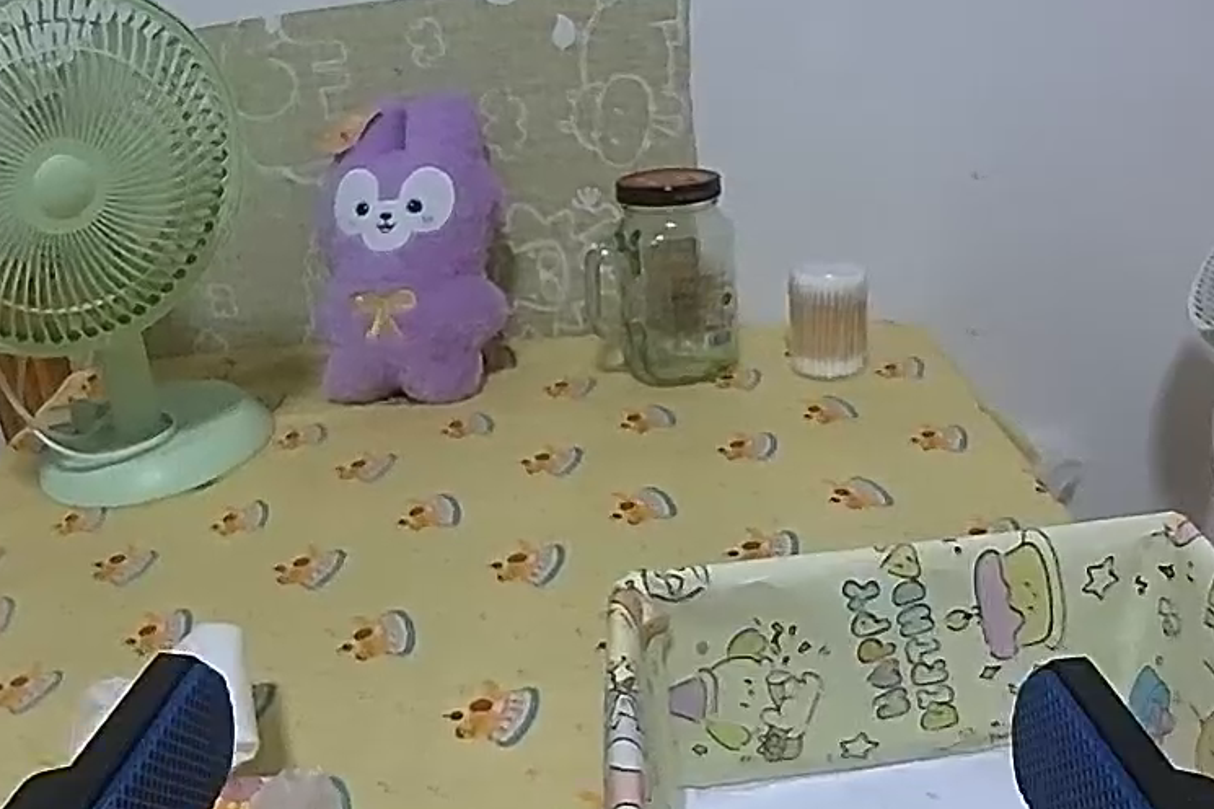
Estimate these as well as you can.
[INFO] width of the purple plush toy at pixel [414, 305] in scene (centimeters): 11.9
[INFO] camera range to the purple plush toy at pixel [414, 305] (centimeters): 67.9
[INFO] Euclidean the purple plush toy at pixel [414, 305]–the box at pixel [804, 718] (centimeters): 44.9
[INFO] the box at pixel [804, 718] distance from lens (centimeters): 31.2
